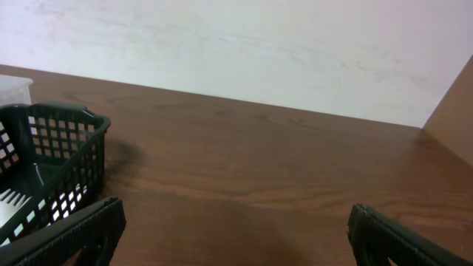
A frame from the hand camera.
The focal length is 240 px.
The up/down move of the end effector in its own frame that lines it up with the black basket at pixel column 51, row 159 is 10cm down.
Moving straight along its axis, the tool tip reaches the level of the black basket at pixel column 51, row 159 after 20cm.
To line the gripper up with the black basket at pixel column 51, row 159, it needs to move 25cm to the left.
